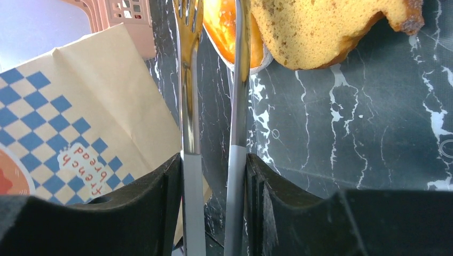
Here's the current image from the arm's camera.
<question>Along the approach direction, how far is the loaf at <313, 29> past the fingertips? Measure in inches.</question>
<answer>2.1</answer>
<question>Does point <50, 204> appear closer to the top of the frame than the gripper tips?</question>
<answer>No.</answer>
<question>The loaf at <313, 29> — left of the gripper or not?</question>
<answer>No.</answer>
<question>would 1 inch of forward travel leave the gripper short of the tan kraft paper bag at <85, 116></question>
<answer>Yes.</answer>
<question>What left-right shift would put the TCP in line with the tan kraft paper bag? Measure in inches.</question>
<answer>4.9 left</answer>
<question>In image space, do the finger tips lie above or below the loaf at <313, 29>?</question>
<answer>Below.</answer>
